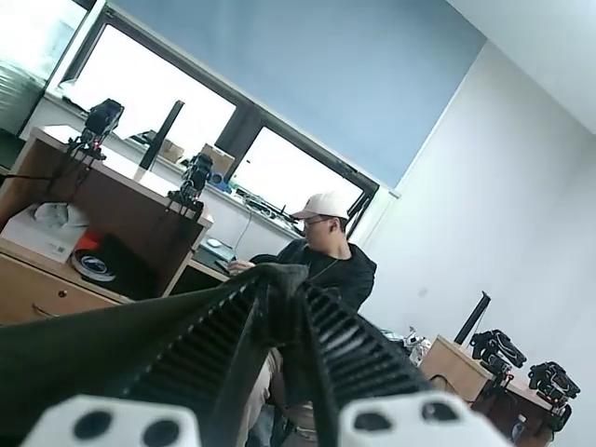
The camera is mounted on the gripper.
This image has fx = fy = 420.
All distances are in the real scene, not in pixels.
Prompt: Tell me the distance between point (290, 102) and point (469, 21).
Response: My estimate is 1.19 m.

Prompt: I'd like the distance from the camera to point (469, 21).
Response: I'd estimate 2.51 m.

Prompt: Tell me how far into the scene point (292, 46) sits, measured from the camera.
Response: Somewhere near 2.36 m.

